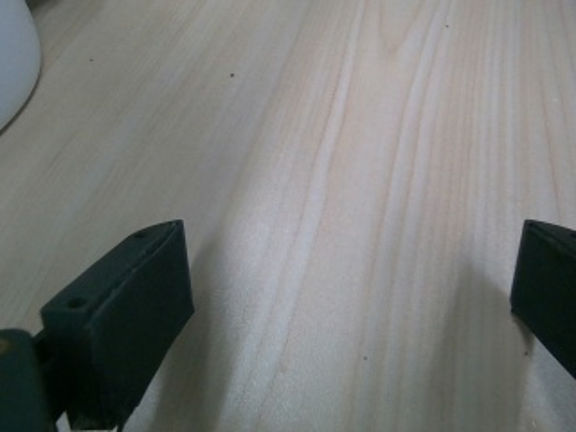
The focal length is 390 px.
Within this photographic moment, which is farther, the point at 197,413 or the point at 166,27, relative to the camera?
the point at 166,27

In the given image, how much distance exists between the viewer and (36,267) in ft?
0.360

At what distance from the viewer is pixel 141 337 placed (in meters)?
0.070

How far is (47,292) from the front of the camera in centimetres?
10.6

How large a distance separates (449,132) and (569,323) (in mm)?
76

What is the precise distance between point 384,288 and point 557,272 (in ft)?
0.138

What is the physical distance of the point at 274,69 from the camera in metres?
0.143

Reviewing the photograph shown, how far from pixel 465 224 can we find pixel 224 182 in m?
0.073

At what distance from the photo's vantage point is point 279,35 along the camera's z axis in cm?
15.1

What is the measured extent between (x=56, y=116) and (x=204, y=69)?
0.170ft

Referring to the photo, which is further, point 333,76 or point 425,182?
point 333,76

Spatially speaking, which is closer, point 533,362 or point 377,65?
point 533,362

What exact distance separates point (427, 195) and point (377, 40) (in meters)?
0.070

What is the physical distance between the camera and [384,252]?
107mm

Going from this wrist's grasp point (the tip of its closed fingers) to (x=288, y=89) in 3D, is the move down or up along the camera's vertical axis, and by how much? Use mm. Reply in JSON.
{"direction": "up", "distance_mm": 52}

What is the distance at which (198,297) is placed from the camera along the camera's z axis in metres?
0.104

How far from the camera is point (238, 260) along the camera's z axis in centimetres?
10.8

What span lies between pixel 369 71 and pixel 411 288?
82 mm

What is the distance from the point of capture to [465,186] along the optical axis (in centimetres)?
11.6

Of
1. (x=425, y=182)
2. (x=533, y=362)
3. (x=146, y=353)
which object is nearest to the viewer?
(x=146, y=353)

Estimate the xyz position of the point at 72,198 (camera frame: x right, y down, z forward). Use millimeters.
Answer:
(-63, -5, 120)

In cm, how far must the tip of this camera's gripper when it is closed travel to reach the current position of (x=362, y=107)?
5.0

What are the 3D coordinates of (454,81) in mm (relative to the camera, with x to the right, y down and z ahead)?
(60, -48, 137)

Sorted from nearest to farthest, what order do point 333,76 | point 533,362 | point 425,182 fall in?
1. point 533,362
2. point 425,182
3. point 333,76

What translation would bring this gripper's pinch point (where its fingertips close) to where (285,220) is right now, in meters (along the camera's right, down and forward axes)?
(-0.018, -0.006, 0.001)

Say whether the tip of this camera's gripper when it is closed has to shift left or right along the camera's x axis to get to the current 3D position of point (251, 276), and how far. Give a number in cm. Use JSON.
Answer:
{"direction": "left", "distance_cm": 2.7}

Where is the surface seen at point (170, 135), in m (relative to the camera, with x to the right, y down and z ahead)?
(-0.038, -0.026, 0.130)
